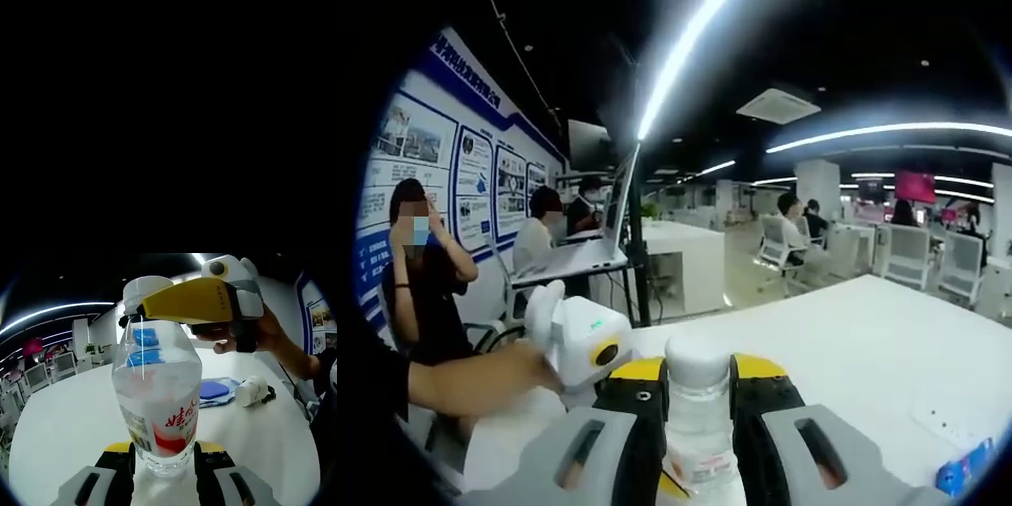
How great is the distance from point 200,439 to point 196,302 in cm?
18.4

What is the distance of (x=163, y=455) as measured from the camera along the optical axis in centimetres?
7.9

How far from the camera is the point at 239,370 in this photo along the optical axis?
541 mm

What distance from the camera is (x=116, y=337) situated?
4064 mm

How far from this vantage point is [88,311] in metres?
3.471

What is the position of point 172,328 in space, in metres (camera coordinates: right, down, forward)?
(0.002, -0.029, 0.063)

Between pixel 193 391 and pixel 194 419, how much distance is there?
0.025 meters

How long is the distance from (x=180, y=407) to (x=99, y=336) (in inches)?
231.18

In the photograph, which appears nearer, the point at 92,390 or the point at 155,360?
the point at 155,360

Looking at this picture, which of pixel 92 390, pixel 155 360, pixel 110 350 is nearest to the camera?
pixel 155 360

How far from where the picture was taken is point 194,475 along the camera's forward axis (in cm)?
10.8

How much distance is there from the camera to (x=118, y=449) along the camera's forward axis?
0.257ft

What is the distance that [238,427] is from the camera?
7.03 inches

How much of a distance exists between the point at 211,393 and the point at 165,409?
25.3cm

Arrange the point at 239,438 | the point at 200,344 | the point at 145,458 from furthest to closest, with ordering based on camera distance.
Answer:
the point at 200,344, the point at 239,438, the point at 145,458

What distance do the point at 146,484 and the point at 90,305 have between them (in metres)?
5.287

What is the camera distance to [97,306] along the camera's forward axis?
350.5 centimetres

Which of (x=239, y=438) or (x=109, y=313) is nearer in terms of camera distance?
(x=239, y=438)

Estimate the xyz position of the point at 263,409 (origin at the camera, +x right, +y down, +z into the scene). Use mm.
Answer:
(238, 70, 216)

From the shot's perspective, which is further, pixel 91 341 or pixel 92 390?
pixel 91 341

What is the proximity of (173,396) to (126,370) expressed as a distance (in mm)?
29

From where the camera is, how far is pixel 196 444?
9.6cm

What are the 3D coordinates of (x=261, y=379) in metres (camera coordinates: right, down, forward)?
(0.238, -0.005, 0.233)
